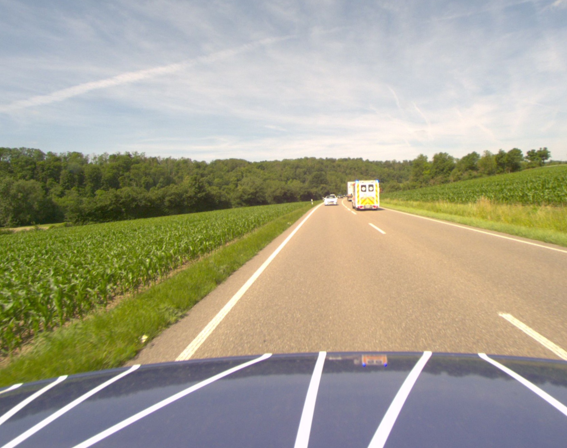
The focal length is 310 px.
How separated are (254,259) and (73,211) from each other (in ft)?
277

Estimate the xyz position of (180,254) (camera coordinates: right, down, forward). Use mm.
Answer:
(-3630, 1070, 12128)

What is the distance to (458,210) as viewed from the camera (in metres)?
19.1

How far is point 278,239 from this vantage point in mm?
12047

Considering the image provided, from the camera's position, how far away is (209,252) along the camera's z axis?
13159 mm

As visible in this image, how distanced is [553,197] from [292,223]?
1353cm

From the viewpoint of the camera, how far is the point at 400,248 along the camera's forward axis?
8.92m

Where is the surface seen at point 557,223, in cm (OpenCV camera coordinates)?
(1008, 1, 1019)

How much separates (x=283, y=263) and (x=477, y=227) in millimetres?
9102

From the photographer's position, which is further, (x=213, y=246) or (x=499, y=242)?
(x=213, y=246)

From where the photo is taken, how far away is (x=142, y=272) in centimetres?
883

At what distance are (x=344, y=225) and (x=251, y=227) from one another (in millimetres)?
6419

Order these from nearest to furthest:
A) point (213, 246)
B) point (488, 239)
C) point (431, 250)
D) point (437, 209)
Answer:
point (431, 250) < point (488, 239) < point (213, 246) < point (437, 209)

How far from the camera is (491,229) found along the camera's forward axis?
430 inches

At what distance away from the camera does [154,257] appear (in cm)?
1123

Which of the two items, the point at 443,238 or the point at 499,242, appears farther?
the point at 443,238

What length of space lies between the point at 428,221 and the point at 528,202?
5.28 m

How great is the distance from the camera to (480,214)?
1583 cm

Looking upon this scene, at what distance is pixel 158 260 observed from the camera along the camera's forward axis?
409 inches

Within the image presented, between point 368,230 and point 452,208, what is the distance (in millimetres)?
11209

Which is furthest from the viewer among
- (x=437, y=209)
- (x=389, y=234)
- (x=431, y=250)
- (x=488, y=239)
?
(x=437, y=209)

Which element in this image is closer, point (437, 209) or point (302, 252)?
point (302, 252)

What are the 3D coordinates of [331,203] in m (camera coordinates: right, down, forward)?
(7.34, -3.10, 44.61)
